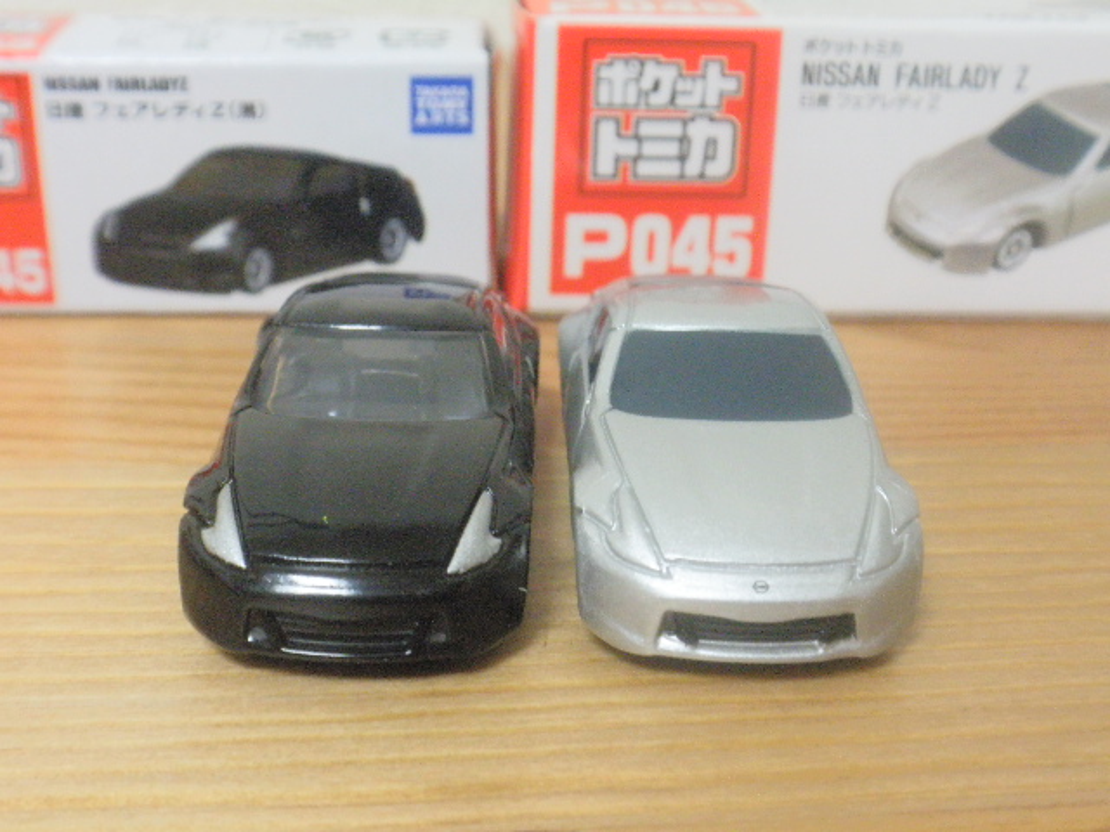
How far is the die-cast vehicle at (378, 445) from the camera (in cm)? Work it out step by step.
Edges: (356, 273), (356, 665)
True size ≈ 2.6 cm
Size in pixels = 665 - 273 = 392 px
Focal length ≈ 1670 px
Depth = focal length * true size / size in pixels = 1670 * 2.6 / 392 = 11.1 cm
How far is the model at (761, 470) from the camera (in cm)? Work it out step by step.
Edges: (740, 281), (740, 664)
True size ≈ 2.6 cm
Size in pixels = 664 - 281 = 383 px
Depth = focal length * true size / size in pixels = 1670 * 2.6 / 383 = 11.3 cm
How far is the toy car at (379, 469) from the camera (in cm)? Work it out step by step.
Edges: (357, 273), (357, 665)
True size ≈ 2.6 cm
Size in pixels = 665 - 273 = 392 px
Depth = focal length * true size / size in pixels = 1670 * 2.6 / 392 = 11.1 cm
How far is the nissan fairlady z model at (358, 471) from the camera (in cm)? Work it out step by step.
Edges: (358, 273), (358, 666)
True size ≈ 2.6 cm
Size in pixels = 666 - 273 = 393 px
Depth = focal length * true size / size in pixels = 1670 * 2.6 / 393 = 11.0 cm
